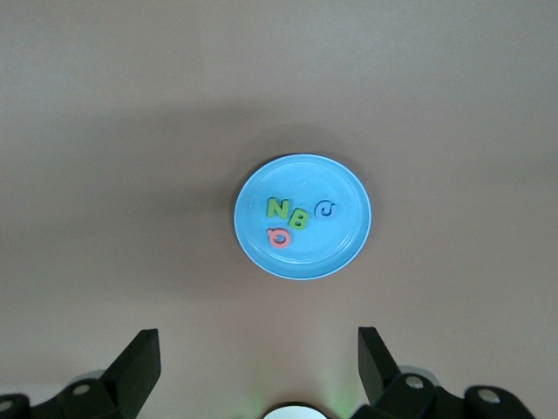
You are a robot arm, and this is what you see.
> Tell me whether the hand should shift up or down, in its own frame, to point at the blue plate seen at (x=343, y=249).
Move down.
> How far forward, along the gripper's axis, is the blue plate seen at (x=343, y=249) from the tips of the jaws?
Still 35.2 cm.
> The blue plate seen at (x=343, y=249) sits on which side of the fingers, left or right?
I'm going with right.
